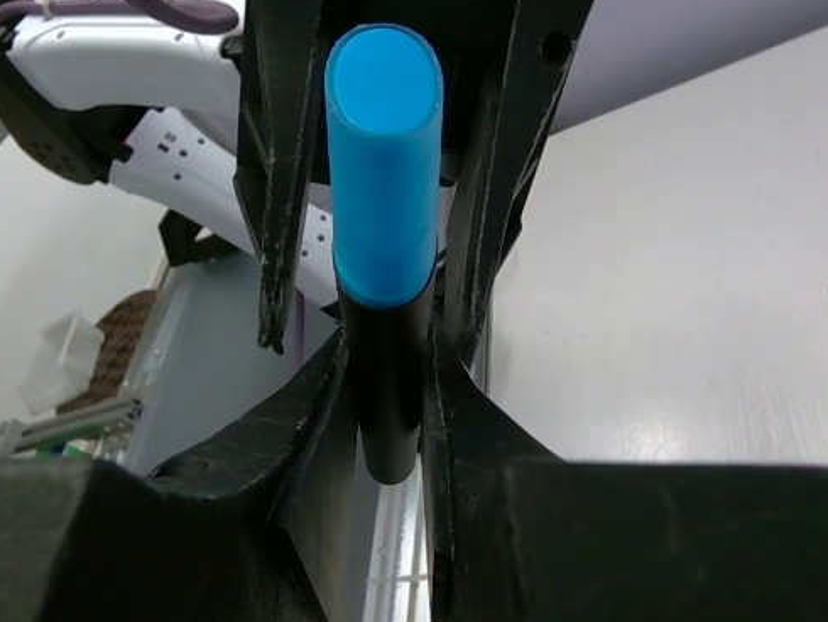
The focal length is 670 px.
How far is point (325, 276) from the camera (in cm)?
52.8
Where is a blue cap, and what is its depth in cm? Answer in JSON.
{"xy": [384, 73], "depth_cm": 8.2}
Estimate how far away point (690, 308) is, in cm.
52.2
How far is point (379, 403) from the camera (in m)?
0.131
